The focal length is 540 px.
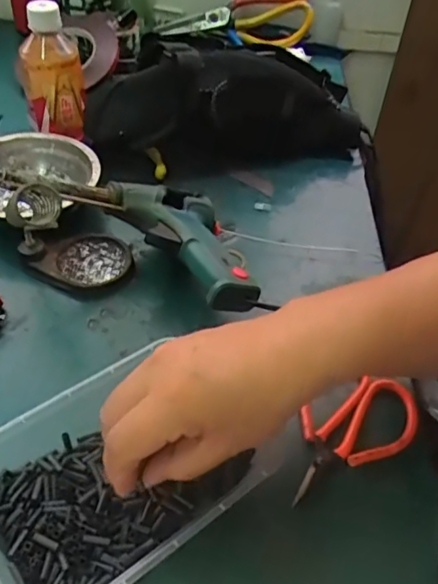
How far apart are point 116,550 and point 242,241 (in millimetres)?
273

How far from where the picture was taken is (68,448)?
13.06 inches

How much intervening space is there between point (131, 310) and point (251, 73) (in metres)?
0.256

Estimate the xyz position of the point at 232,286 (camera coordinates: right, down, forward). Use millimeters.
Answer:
(9, -4, 376)

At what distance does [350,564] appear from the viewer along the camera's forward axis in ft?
1.049

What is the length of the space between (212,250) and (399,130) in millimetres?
499

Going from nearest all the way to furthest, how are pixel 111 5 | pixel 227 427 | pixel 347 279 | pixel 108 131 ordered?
pixel 227 427
pixel 347 279
pixel 108 131
pixel 111 5

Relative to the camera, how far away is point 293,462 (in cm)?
35.4

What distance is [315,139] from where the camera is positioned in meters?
0.563

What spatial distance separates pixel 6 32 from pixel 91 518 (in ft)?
2.337

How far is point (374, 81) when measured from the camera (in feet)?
2.446

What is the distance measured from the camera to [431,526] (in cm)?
33.0

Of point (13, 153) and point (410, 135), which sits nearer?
point (13, 153)

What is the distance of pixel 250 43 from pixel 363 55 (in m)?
0.148

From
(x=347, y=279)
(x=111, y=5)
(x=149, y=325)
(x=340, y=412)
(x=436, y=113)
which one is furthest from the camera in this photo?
(x=436, y=113)

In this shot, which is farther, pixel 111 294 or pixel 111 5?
pixel 111 5

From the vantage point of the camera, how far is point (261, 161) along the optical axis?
1.860 feet

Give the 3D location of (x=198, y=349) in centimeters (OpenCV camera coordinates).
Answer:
(-1.0, 2.9, 26.7)

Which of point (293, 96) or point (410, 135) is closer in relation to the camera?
point (293, 96)

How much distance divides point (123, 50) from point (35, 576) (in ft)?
1.930

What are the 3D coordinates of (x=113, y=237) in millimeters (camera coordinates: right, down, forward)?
(-93, -48, 472)

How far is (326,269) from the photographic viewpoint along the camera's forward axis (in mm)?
470

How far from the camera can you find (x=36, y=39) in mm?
508
